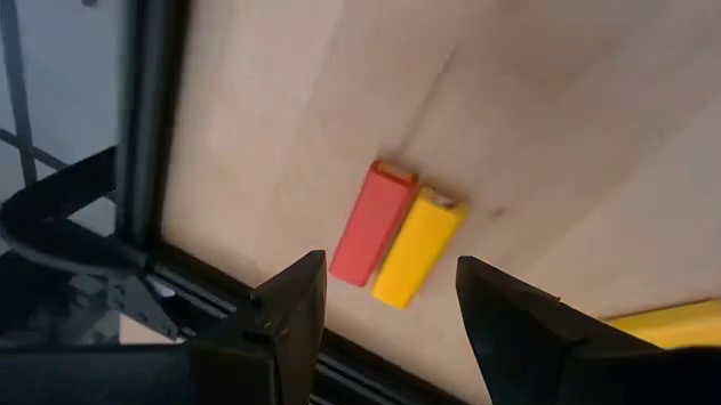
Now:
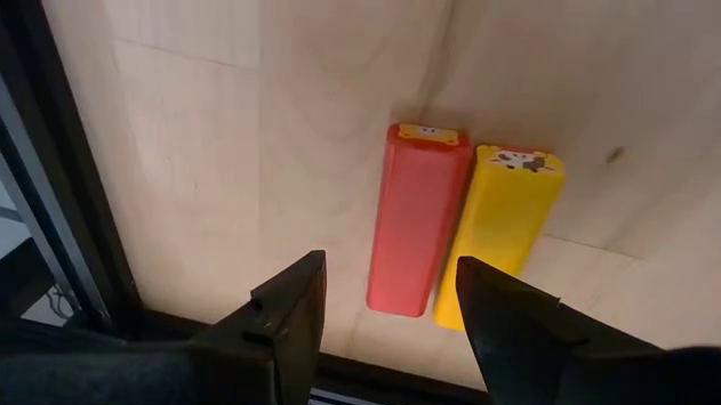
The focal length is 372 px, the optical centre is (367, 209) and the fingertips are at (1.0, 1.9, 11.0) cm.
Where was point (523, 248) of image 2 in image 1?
[433, 256]
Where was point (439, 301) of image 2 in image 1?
[376, 280]
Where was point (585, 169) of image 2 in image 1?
[482, 216]
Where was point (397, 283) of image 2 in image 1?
[352, 261]
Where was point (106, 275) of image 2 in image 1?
[152, 195]
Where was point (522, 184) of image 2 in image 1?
[440, 215]
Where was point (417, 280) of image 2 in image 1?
[366, 261]
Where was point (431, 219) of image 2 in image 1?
[383, 224]
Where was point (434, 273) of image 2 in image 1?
[378, 259]
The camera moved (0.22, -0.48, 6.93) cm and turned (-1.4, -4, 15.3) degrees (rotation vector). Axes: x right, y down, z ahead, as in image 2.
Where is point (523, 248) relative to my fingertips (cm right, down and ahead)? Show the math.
In image 1: (433, 256)
Lens distortion: small
Without the rotation = (433, 256) rotated by (1.4, 4, -15.3) degrees = (469, 225)
Disparity in x = 469 - 523 = -54 px
Pixels from centre = 469 - 367 = 102 px
Depth = (focal length · move right - pixels from centre · move ahead) / disparity = (372 · 0.22 - 102 · 6.93) / (-54) = (81.84 - 706.86) / (-54) = -625.02 / (-54) = 11.6 cm
Right of the camera = (x - centre x) · depth / focal length = (523 - 367) · 11.6 / 372 = 4.9 cm
Down from the camera = (y - centre y) · depth / focal length = (248 - 209) · 11.6 / 372 = 1.2 cm
Offset = (right, down, depth) - fingertips = (4.9, 1.2, 11.6) - (1.0, 1.9, 11.0) = (3.9, -0.7, 0.6) cm
Is that point where the fingertips would close? maybe
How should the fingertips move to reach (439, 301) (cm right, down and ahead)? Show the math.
In image 1: (376, 280)
Lens distortion: small
Without the rotation = (376, 280) rotated by (1.4, 4, -15.3) degrees = (419, 263)
Disparity in y = 263 - 301 = -38 px
Pixels from centre = 263 - 209 = 54 px
Depth = (focal length · move down - pixels from centre · move ahead) / disparity = (372 · (-0.48) - 54 · 6.93) / (-38) = (-178.56 - 374.22) / (-38) = -552.78 / (-38) = 14.5 cm
Right of the camera = (x - centre x) · depth / focal length = (439 - 367) · 14.5 / 372 = 2.8 cm
Down from the camera = (y - centre y) · depth / focal length = (301 - 209) · 14.5 / 372 = 3.6 cm
Offset = (right, down, depth) - fingertips = (2.8, 3.6, 14.5) - (1.0, 1.9, 11.0) = (1.8, 1.7, 3.5) cm
Is that point where the fingertips would close? no
